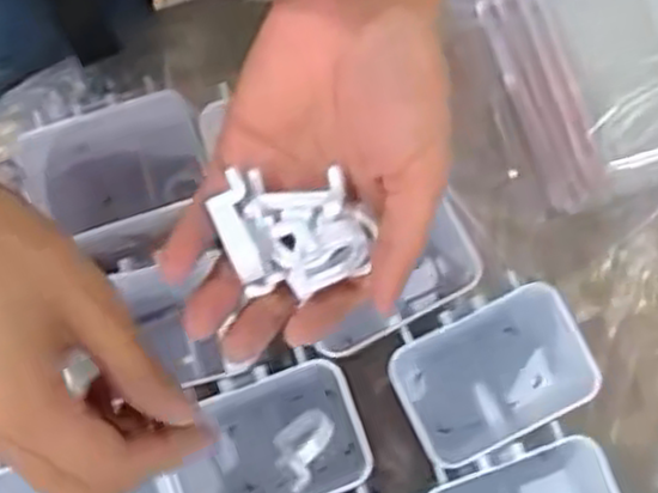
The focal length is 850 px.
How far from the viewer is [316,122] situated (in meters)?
0.298

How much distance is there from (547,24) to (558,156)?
3.47 inches

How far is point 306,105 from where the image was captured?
0.974 feet

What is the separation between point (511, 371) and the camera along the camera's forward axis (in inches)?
19.51

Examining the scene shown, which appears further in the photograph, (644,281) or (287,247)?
(644,281)

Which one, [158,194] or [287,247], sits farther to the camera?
[158,194]

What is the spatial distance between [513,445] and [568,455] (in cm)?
9.4

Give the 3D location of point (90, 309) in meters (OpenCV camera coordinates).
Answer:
(-0.080, 0.021, 0.295)

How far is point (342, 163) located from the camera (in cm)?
30.1

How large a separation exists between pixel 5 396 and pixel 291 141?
0.409ft

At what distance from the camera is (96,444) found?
0.943 ft

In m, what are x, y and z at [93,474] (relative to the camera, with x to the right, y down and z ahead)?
(-0.078, 0.076, 0.291)

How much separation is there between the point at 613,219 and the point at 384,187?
0.261 metres

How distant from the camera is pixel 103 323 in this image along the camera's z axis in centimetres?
29.8

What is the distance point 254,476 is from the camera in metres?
0.505

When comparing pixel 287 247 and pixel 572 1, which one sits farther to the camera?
pixel 572 1

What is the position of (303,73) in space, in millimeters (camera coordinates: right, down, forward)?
(-8, -59, 292)

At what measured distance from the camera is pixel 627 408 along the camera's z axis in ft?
1.583

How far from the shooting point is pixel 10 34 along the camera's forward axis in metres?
0.595

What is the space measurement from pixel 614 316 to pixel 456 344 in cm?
9.5

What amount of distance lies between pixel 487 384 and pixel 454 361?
0.078ft
